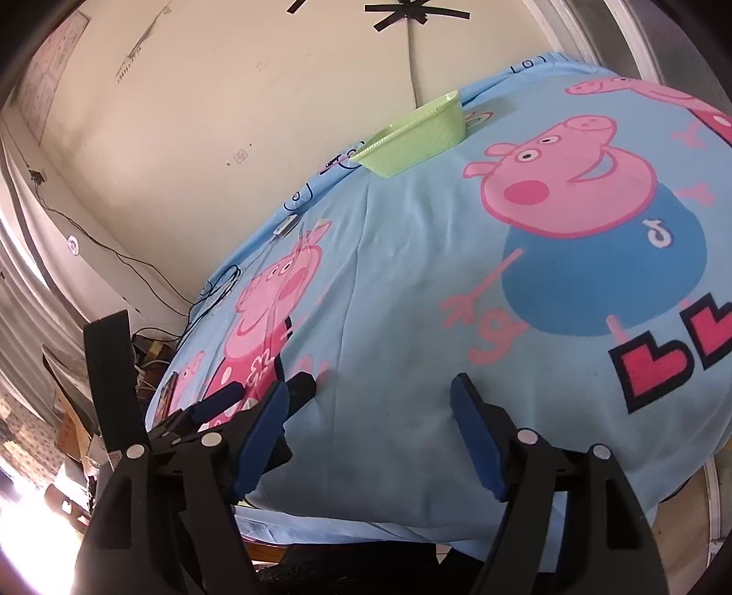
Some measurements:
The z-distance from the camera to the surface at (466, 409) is 9.4 centimeters.
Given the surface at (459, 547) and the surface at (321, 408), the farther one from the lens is the surface at (321, 408).
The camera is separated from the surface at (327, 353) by 19.0 centimeters.
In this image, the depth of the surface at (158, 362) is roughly 72.1 centimeters.
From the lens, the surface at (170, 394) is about 43.0 centimeters away.
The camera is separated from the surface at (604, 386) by 7.5 centimeters.
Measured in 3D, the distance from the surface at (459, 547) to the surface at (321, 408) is 11.0 centimeters.
